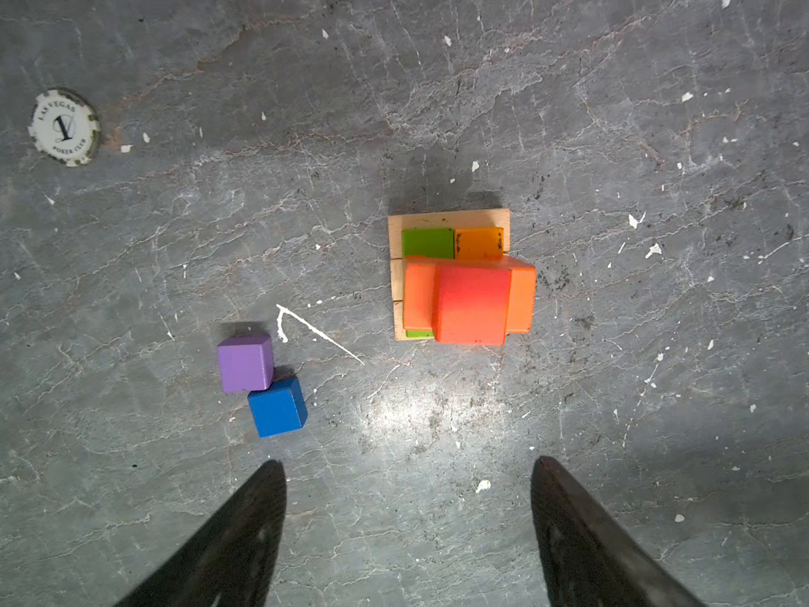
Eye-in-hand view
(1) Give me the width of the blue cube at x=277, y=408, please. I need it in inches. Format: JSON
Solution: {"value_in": 1.3}
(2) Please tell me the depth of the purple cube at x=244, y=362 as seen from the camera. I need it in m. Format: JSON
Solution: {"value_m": 0.219}
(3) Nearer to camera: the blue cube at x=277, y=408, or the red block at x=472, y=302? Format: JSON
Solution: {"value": "red block"}
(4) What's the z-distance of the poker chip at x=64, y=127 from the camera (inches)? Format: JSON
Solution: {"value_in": 8.0}
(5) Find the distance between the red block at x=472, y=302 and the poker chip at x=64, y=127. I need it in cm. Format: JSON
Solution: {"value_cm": 25.8}
